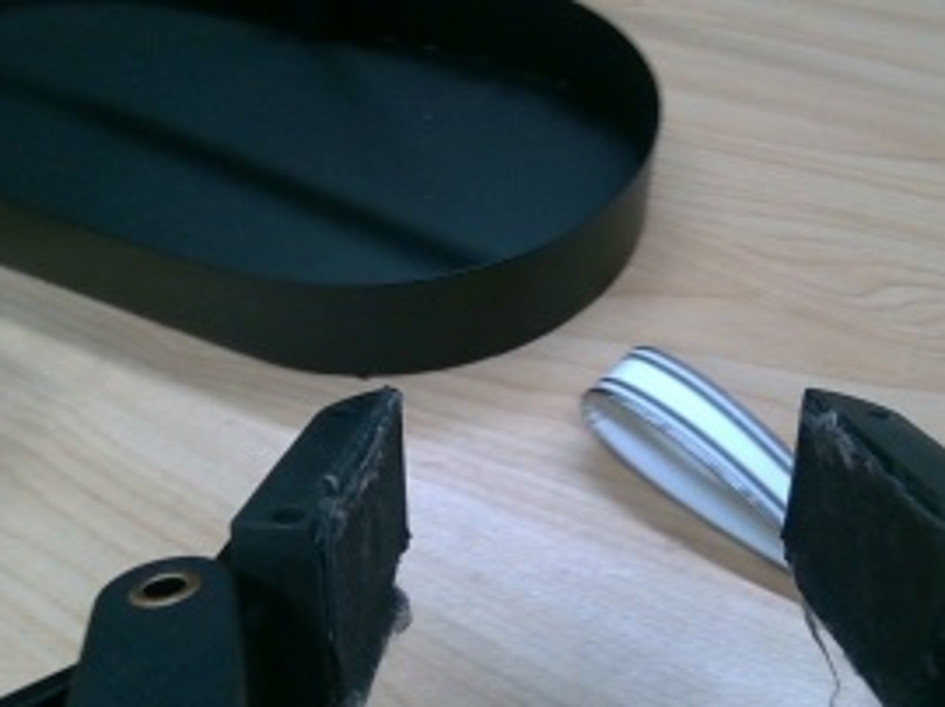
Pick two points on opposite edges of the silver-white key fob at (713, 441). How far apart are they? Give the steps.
Physical span ≈ 2.3 cm
Opposite edges: (672, 499), (738, 408)
Apparent span = √((738 − 672)² + (499 − 408)²) = 112 px
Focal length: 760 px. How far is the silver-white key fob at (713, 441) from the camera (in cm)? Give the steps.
Distance = focal length × physical span / apparent span = 760 × 2.3 / 112 = 15.6 cm
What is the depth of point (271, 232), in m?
0.215
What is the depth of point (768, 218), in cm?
22.7
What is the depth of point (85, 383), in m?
0.183
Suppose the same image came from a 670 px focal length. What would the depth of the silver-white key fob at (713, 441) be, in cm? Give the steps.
Distance = focal length × physical span / apparent span = 670 × 2.3 / 112 = 13.8 cm
